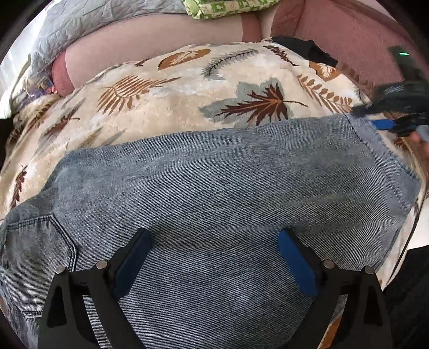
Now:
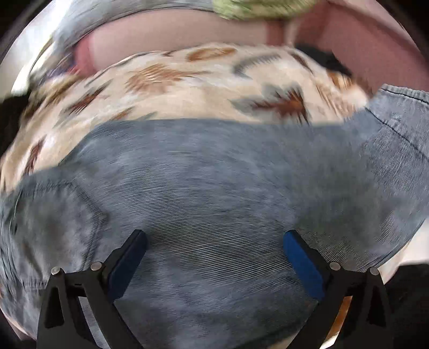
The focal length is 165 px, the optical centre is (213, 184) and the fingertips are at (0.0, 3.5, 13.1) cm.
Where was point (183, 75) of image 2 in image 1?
[152, 86]
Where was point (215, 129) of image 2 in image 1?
[174, 149]
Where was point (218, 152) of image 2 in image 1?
[181, 170]
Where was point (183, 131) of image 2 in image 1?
[143, 154]
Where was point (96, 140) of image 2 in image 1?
[67, 168]
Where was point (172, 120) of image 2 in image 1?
[132, 143]
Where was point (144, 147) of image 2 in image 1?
[108, 174]
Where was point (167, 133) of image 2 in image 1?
[127, 159]
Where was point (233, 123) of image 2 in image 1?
[195, 138]
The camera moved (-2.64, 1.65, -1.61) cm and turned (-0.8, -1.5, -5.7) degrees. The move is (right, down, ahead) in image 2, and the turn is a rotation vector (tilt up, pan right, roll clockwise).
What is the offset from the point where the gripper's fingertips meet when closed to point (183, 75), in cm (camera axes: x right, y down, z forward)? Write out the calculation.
In image 1: (152, 86)
Lens distortion: too large to triangulate
Depth ~ 24.9 cm
Right of the camera ~ -5.5 cm
Down from the camera ~ -19.8 cm
From the fingertips = (right, down, depth) - fingertips = (-5.5, -19.8, 24.9) - (0.0, 3.5, 13.1) = (-5.5, -23.3, 11.8) cm
Would closing now pinch that exact spot? no
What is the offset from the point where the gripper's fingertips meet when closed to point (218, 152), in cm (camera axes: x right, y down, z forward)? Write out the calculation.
In image 1: (181, 170)
Lens distortion: small
With the camera's turn undone = (181, 170) rotated by (0.8, 1.5, 5.7) degrees = (187, 165)
Disparity in x = 187 - 218 = -31 px
Pixels from centre = 187 - 213 = -26 px
Depth = (focal length * move right - pixels from centre * move ahead) / disparity = (165 * (-2.64) - (-26) * (-1.61)) / (-31) = (-435.6 - 41.86) / (-31) = -477.46 / (-31) = 15.4 cm
Right of the camera = (x - centre x) * depth / focal length = (218 - 213) * 15.4 / 165 = 0.5 cm
Down from the camera = (y - centre y) * depth / focal length = (152 - 184) * 15.4 / 165 = -3.0 cm
From the fingertips = (right, down, depth) - fingertips = (0.5, -3.0, 15.4) - (0.0, 3.5, 13.1) = (0.5, -6.5, 2.3) cm
Would closing now pinch that exact spot? no
